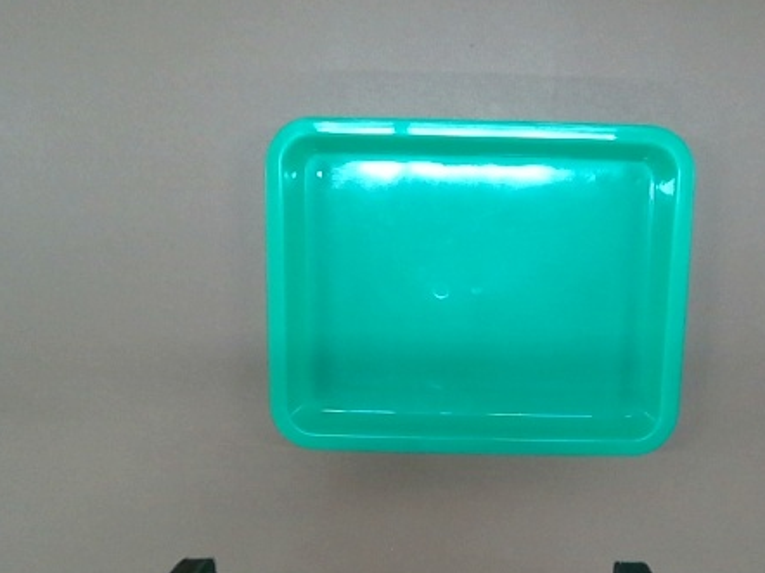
Q1. Tell me how wide the green tray at (480, 284) is.
(1) 162 mm (2) 79 mm (3) 677 mm (4) 331 mm
A1. (4)

Q2. Depth of the green tray at (480, 284) from the viewer?
(1) 554 mm (2) 282 mm
A2. (1)

